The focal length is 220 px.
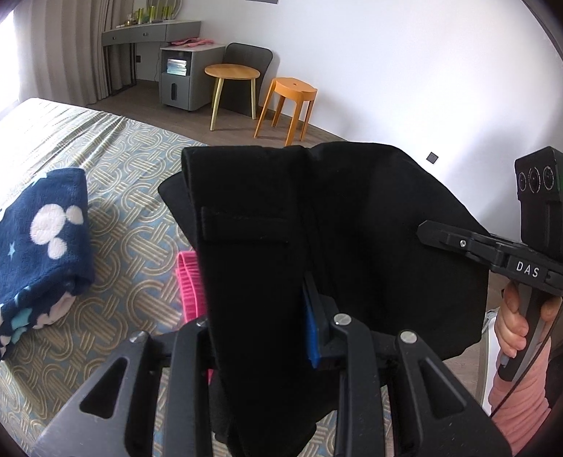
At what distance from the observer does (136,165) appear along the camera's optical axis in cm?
32.8

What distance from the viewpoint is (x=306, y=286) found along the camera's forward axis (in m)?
0.105

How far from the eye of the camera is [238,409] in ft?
0.249

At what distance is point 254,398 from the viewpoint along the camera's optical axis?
0.080m

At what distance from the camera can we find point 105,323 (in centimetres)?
18.7

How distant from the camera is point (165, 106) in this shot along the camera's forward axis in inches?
60.91

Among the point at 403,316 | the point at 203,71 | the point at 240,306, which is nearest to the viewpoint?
the point at 240,306

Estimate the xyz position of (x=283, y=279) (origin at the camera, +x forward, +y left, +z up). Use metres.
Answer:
(0.100, -0.001, -0.023)

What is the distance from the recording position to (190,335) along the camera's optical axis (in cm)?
7.3

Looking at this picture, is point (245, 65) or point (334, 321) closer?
point (334, 321)

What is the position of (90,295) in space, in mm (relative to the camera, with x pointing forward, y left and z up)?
(196, 239, -87)

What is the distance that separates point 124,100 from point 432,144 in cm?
278.3

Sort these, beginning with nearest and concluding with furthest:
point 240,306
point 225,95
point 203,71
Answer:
point 240,306
point 203,71
point 225,95

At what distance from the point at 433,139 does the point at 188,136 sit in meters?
1.833

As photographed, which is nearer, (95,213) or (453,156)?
(95,213)

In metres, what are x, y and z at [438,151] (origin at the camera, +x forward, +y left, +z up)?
(1.402, -1.267, 0.613)

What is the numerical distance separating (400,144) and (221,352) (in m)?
1.848

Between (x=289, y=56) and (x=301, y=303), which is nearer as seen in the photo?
(x=301, y=303)

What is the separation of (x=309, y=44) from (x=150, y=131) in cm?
134.8

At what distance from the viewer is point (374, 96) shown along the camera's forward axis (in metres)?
1.281

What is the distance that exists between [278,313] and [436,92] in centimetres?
178.2

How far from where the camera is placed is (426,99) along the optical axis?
1.149m

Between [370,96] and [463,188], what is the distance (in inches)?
47.45
